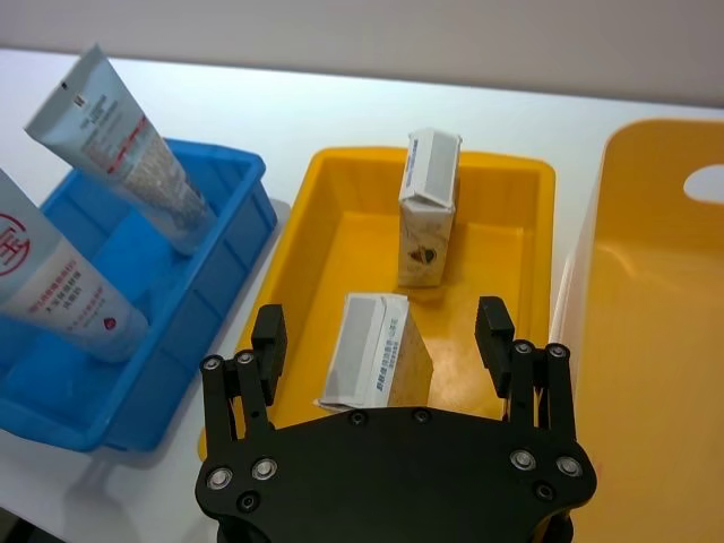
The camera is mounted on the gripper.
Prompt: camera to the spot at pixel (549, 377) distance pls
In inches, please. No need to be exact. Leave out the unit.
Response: 6

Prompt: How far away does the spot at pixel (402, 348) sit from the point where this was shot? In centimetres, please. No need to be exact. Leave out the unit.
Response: 23

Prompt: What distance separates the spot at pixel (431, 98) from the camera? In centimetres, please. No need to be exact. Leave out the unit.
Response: 48

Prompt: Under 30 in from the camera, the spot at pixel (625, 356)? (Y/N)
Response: Y.

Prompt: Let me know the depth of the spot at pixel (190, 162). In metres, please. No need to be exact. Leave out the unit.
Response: 0.39

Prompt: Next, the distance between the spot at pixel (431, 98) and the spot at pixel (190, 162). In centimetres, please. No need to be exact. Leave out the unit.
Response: 26

